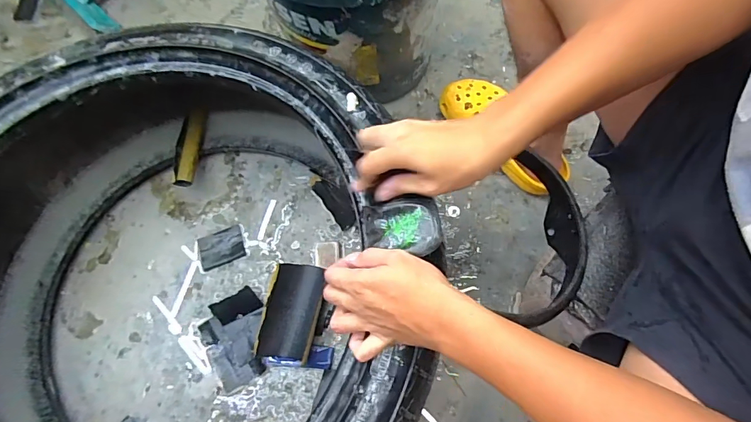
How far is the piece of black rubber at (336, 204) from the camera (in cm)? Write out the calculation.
Endpoints: (318, 178), (353, 226)
True span ≈ 9.9 cm
Span in pixels = √((353 − 318)² + (226 − 178)²) = 59 px
Focal length ≈ 420 px
Distance = focal length × true span / span in pixels = 420 × 9.9 / 59 = 70.5 cm
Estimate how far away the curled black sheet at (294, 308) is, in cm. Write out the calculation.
Endpoints: (303, 264), (278, 364)
True span ≈ 15.2 cm
Span in pixels = √((303 − 278)² + (364 − 264)²) = 103 px
Distance = focal length × true span / span in pixels = 420 × 15.2 / 103 = 62.0 cm
